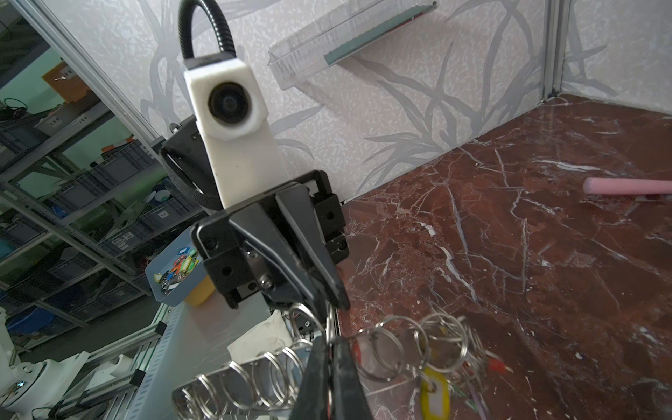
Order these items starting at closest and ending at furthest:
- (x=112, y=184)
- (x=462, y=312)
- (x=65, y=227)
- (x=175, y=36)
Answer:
(x=462, y=312) → (x=175, y=36) → (x=112, y=184) → (x=65, y=227)

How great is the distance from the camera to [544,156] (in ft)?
1.637

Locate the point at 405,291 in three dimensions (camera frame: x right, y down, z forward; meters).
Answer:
(0.142, 0.136, 0.431)

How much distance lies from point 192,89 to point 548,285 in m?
0.471

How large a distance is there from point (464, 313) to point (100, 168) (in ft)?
8.205

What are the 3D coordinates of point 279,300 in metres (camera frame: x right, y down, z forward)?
(-0.029, 0.052, 0.147)

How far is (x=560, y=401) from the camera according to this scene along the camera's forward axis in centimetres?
26.1

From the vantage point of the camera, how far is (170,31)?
20.82 inches

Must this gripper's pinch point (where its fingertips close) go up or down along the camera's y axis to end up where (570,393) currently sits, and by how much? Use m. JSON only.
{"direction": "down", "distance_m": 0.138}

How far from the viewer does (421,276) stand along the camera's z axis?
436 mm

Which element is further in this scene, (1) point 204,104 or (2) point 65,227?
(2) point 65,227

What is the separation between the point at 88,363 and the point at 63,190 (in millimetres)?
1951

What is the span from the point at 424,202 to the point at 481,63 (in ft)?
1.296

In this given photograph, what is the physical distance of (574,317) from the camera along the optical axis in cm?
30.4

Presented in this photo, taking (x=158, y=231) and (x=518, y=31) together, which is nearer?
(x=518, y=31)

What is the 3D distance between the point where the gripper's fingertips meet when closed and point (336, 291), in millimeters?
20

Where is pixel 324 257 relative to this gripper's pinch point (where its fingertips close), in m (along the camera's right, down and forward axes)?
(0.000, -0.031, 0.016)

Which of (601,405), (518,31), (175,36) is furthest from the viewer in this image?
(518,31)

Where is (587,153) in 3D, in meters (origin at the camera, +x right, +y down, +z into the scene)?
(0.504, -0.105, 0.459)

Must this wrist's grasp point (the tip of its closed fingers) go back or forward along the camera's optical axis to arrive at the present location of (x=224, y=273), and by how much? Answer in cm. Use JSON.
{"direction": "forward", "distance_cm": 6.4}

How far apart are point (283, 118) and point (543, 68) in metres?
0.719

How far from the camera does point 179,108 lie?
61.1 cm

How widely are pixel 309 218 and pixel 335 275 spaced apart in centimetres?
3.9

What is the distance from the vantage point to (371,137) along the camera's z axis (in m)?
0.703

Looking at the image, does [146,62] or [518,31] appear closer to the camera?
[146,62]

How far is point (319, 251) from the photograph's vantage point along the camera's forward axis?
11.3cm

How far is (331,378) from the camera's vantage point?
0.080 meters
